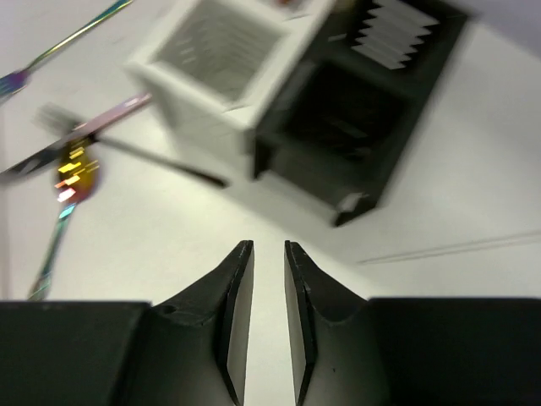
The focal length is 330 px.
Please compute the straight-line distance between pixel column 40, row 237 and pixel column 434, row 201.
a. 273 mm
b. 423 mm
b. 423 mm
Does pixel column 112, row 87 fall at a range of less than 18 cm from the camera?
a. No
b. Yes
a. No
